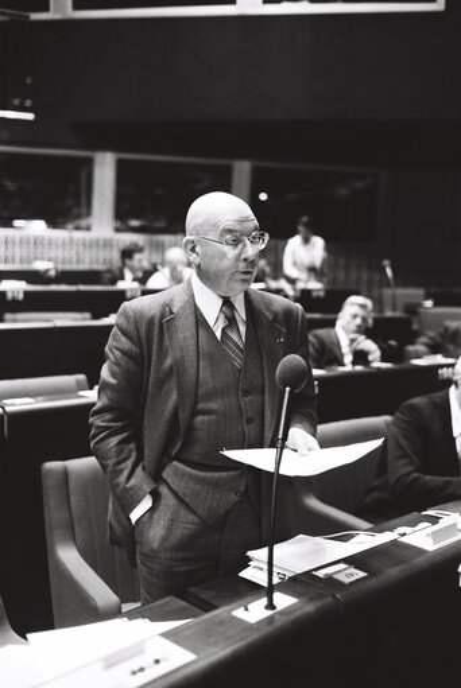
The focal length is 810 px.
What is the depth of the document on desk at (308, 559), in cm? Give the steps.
Edges: (244, 578), (387, 531)
Physical span ≈ 31.2 cm
Apparent span = √((387 − 244)² + (578 − 531)²) = 151 px
Depth = focal length × physical span / apparent span = 810 × 31.2 / 151 = 167.4 cm
